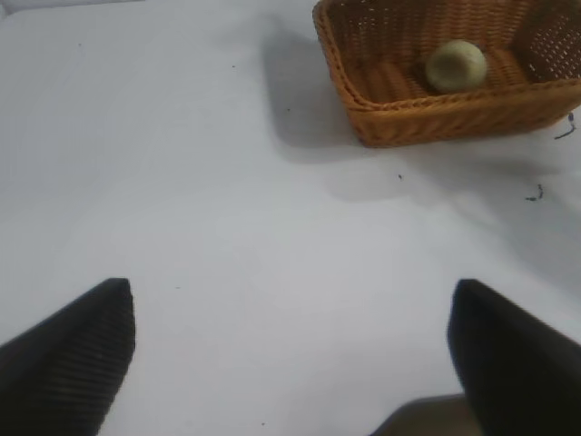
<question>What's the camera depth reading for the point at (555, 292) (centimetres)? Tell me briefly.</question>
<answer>That's 36.1cm.</answer>
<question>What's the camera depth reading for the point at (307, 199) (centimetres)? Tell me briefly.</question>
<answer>That's 41.4cm.</answer>
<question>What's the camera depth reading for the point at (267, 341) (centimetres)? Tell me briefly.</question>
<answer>That's 33.8cm.</answer>
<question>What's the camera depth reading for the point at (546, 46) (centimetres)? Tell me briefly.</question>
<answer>That's 48.5cm.</answer>
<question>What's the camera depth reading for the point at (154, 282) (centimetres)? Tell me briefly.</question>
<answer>That's 36.9cm.</answer>
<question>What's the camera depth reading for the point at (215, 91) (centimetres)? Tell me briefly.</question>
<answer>That's 50.2cm.</answer>
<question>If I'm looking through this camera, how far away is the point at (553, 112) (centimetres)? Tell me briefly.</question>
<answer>42.7cm.</answer>
